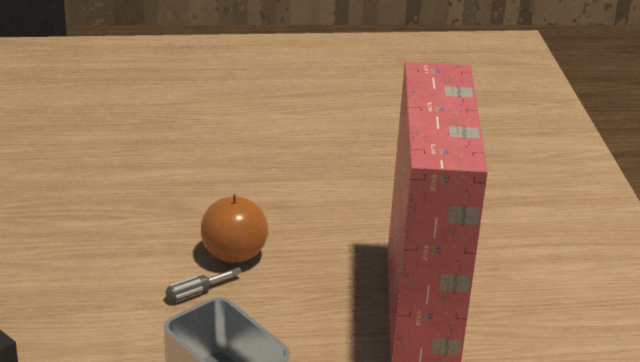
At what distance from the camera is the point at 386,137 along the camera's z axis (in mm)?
1407

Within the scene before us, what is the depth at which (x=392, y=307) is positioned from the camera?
1095mm

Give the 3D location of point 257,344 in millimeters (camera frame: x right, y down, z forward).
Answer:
(-52, 137, 1030)

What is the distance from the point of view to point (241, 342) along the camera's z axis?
1049mm

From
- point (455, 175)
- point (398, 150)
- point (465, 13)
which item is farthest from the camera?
point (465, 13)

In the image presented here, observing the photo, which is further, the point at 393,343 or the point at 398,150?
the point at 398,150

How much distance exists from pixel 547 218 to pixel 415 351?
29.2 centimetres

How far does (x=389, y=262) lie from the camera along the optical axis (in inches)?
46.84

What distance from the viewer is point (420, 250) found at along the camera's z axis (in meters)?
1.002

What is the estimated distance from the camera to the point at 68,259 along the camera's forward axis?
1189 mm

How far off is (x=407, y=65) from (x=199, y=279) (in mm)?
277

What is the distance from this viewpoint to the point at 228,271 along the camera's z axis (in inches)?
45.90

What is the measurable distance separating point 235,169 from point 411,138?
380mm

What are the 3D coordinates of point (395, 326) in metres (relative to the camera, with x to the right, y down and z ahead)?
(0.065, 0.124, 1.047)

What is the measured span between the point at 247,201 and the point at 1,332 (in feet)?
0.904

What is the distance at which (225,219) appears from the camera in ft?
3.809

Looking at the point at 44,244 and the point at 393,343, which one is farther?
the point at 44,244

